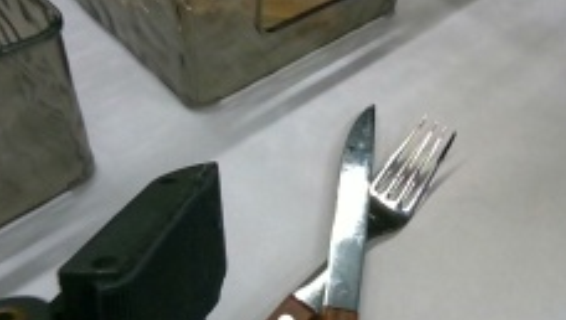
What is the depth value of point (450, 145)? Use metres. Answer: around 0.239 m
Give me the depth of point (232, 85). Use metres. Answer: around 0.262 m
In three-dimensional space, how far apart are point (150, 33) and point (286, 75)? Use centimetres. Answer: around 6.9 cm
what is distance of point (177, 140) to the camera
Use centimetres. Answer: around 24.9 cm
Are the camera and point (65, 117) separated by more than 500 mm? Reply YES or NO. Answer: NO
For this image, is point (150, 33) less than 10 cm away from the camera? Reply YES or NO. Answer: NO
